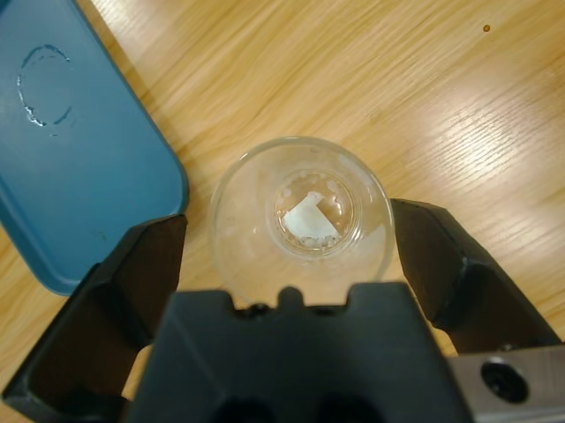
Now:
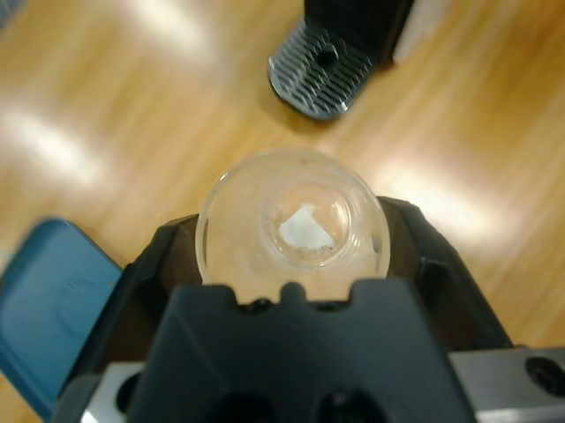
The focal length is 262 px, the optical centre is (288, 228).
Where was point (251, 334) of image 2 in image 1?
on the gripper
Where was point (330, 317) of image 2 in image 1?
on the gripper
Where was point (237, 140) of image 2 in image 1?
out of view
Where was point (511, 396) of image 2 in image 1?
on the gripper
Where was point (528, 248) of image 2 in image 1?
out of view
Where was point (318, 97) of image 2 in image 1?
out of view
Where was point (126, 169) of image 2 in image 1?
out of view
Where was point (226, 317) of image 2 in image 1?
on the gripper
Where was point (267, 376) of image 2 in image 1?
on the gripper
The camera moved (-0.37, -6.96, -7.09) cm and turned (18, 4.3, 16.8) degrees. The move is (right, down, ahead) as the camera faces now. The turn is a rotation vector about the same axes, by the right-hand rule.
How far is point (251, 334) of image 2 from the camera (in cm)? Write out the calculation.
Same point in image 1: it moves with the camera, so can't triangulate
Depth ~ 4.9 cm
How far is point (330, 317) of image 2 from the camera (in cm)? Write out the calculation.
Same point in image 1: it moves with the camera, so can't triangulate
Depth ~ 5.1 cm
